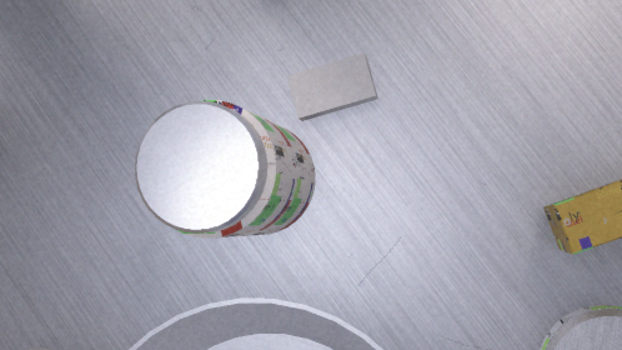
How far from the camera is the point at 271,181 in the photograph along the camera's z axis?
469 mm

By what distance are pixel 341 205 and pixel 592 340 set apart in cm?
18.1

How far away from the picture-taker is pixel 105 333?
611 millimetres

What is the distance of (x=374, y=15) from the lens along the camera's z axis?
58.7cm

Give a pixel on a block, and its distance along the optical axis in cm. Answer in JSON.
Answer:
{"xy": [332, 86], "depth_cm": 57.4}

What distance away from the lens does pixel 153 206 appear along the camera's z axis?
461 millimetres

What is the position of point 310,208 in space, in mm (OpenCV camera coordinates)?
(0, 22, 588)

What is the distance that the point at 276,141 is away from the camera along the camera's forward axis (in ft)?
1.597

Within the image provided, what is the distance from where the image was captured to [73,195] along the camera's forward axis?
62.1 cm

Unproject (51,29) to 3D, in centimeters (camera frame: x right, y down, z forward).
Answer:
(-18.5, -10.4, 63.1)

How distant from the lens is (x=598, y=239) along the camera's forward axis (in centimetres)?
47.0

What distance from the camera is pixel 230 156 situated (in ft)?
1.492

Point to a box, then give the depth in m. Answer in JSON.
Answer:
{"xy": [615, 210], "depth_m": 0.469}
